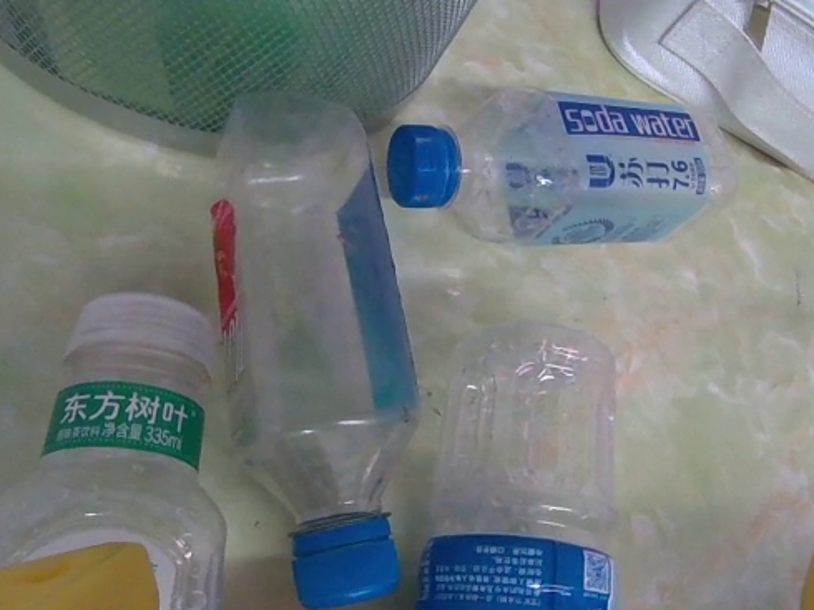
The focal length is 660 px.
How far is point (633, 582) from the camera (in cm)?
26.8
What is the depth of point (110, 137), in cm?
24.2
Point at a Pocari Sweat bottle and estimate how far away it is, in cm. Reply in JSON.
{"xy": [520, 534], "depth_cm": 19.3}
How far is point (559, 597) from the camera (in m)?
0.183
